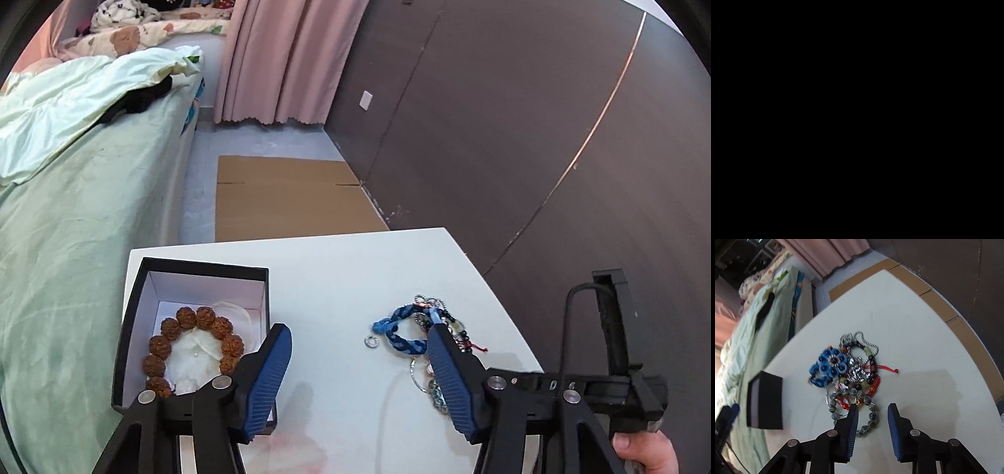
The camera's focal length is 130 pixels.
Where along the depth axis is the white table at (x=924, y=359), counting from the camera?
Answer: 13.4 centimeters
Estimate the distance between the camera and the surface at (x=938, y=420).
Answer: 10.3 centimeters
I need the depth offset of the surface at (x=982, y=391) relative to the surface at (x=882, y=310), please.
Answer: -10.4 centimeters
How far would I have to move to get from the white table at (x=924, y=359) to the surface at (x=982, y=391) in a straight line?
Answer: 7.4 centimeters
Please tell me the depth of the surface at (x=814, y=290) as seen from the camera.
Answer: 141.8 centimeters
